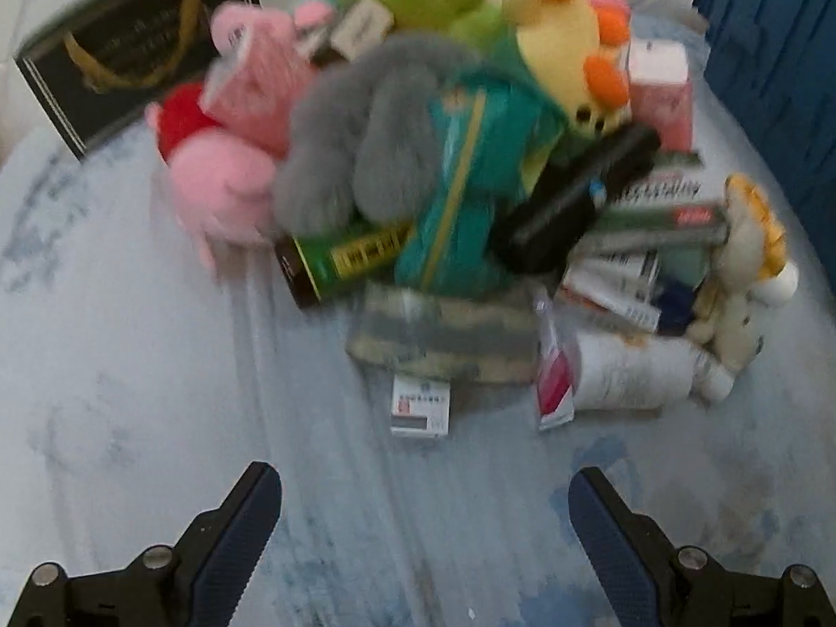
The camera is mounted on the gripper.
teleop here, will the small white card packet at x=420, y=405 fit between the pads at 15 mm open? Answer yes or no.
no
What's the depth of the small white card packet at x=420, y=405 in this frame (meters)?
0.224 m
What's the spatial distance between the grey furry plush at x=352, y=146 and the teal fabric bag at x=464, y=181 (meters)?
0.061 m
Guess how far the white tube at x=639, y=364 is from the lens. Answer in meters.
0.222 m
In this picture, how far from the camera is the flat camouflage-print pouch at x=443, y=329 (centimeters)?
21.5 cm
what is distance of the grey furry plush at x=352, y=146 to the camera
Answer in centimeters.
20.3 cm
